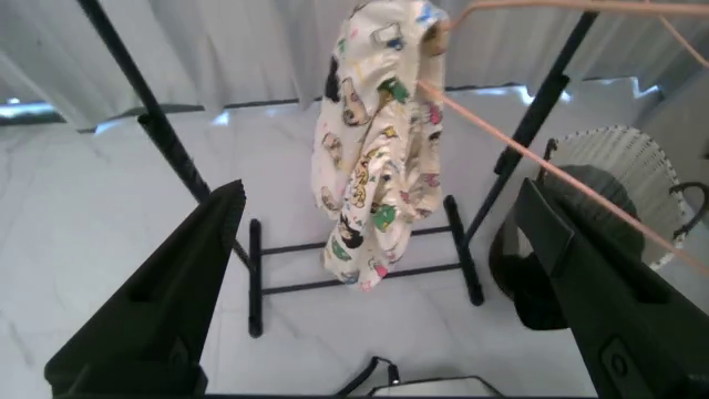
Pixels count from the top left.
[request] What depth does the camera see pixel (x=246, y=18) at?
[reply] 126 cm
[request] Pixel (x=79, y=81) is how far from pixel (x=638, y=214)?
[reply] 195 cm
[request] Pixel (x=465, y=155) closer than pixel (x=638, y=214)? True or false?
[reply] false
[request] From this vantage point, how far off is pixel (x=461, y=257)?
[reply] 123 cm
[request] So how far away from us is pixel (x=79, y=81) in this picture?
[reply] 138 cm
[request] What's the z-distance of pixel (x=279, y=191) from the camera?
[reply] 139 cm
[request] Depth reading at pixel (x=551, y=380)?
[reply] 105 cm
